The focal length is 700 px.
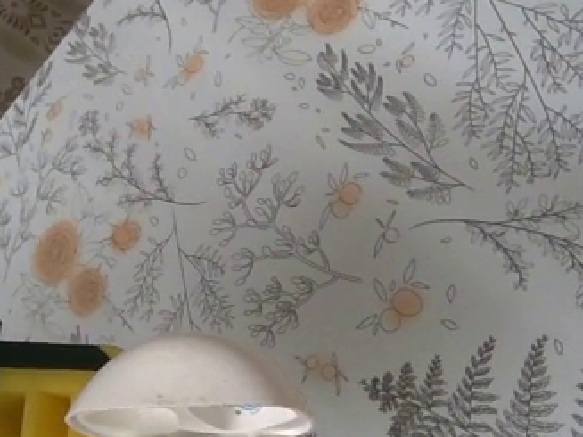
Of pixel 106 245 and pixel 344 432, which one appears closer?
pixel 344 432

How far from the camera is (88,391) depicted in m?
0.127

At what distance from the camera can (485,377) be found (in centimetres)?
26.7

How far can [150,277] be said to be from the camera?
1.193ft

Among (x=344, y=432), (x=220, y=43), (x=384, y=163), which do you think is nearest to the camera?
(x=344, y=432)

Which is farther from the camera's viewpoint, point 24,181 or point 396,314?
point 24,181

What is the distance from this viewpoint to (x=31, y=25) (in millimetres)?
544

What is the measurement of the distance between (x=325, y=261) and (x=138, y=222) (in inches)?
4.77

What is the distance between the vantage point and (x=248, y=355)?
127 mm

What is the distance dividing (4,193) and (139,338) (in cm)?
17.5

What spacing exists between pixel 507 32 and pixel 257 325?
16.8 cm

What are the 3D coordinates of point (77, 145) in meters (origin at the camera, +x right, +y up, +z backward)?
(-0.137, 0.047, -0.432)

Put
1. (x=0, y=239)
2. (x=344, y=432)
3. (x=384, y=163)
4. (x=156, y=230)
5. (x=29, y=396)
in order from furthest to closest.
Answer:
1. (x=0, y=239)
2. (x=156, y=230)
3. (x=384, y=163)
4. (x=344, y=432)
5. (x=29, y=396)

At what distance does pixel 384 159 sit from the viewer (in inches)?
12.57

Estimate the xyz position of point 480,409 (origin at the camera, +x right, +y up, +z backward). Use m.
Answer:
(0.068, -0.069, -0.264)

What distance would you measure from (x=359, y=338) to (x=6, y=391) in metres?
0.174

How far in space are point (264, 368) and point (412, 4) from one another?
258 mm

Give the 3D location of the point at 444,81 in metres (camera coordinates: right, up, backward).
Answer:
(0.066, 0.061, -0.318)

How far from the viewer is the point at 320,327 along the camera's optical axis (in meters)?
0.307

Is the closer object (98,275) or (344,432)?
(344,432)

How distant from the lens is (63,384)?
14.9 cm

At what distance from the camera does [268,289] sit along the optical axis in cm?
32.6

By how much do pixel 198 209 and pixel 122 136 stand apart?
8.7 cm
